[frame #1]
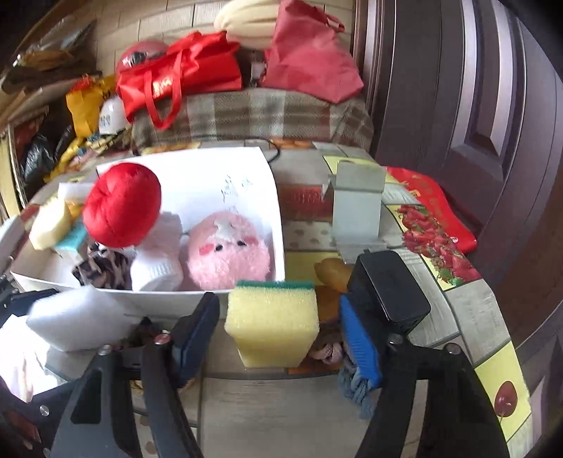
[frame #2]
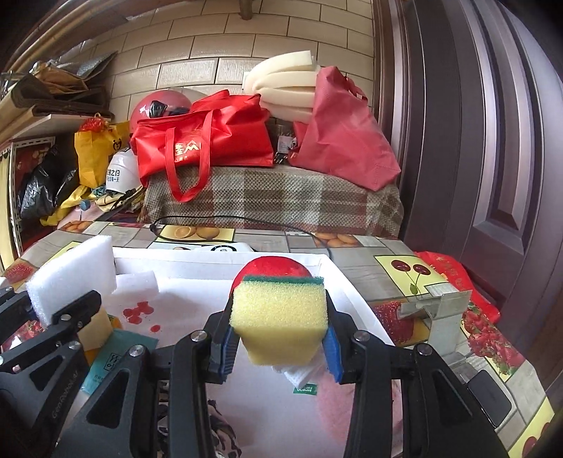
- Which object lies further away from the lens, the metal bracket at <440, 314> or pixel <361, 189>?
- It's pixel <361, 189>.
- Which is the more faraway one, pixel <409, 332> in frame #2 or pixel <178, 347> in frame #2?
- Pixel <409, 332> in frame #2, it's more distant.
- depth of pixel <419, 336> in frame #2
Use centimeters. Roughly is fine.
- Around 21cm.
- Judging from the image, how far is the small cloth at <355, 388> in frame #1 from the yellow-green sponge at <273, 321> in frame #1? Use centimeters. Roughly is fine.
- Best guess: 7cm.
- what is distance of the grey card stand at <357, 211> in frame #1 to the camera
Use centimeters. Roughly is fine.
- Around 22cm.
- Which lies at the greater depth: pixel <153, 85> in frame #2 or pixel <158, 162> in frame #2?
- The farther one is pixel <153, 85> in frame #2.
